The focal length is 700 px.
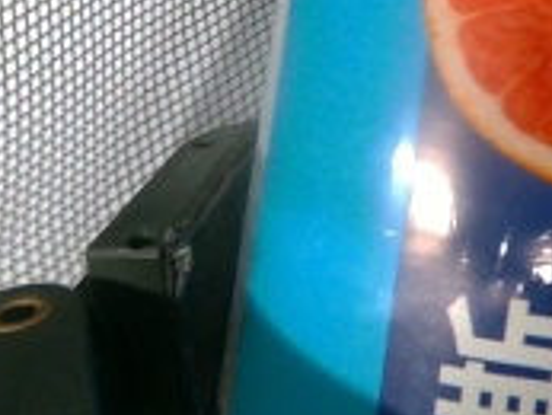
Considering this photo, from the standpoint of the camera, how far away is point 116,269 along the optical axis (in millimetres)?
72

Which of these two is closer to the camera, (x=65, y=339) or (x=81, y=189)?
(x=65, y=339)

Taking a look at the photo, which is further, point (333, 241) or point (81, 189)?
point (81, 189)

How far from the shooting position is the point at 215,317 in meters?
0.079

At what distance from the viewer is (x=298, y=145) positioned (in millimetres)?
67

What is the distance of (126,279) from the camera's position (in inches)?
2.86

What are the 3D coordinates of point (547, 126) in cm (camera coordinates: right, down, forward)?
(2.3, -0.7, 5.5)

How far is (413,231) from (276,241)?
0.050ft

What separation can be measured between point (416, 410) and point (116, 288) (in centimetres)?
3.2

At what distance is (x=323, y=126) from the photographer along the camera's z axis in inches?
2.54

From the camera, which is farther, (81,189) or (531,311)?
(81,189)

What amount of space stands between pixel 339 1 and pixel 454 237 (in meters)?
0.024

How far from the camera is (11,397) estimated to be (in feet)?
0.196

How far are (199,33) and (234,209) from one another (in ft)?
0.508

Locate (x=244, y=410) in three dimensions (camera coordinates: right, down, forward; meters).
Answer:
(-0.003, 0.020, 0.074)

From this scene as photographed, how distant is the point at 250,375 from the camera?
0.241ft

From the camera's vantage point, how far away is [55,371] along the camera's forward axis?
6.2 cm

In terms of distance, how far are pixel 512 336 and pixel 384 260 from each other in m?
0.013

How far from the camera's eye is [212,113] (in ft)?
0.715

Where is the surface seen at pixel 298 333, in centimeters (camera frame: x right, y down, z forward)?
(0.2, 1.2, 6.8)
